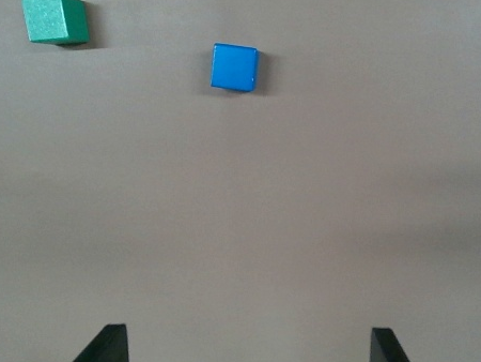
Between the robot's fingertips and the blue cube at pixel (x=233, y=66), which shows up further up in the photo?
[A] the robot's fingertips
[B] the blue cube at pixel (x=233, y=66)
[B]

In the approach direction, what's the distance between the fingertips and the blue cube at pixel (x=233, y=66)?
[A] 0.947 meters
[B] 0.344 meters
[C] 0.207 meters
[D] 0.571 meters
[B]

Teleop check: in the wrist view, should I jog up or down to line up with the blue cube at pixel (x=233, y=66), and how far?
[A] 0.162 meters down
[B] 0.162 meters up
[B]

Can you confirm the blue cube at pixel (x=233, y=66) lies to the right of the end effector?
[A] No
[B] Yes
[A]

